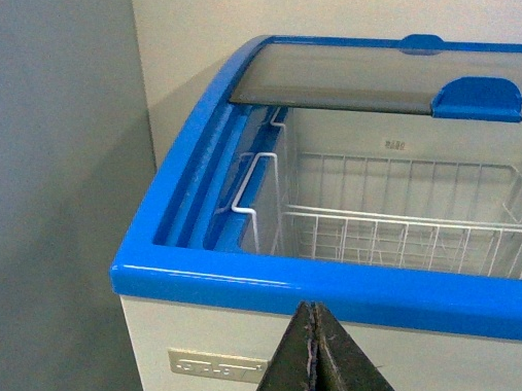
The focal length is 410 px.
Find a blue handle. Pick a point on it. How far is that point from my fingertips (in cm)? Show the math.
Where the fingertips would meet: at (308, 316), depth ~ 10.2 cm
Blue handle: at (477, 98), depth ~ 37.6 cm
Forward = object depth - fingertip depth = 37.6 - 10.2 = 27.4 cm
Right of the fingertips ~ 18.0 cm
Down from the fingertips ~ -14.3 cm
Distance = sqrt(forward**2 + right**2 + down**2) = sqrt(27.4**2 + 18.0**2 + (-14.3)**2) = 35.8 cm
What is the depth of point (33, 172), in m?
0.504
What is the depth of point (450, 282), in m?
0.232
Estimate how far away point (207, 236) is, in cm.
30.5
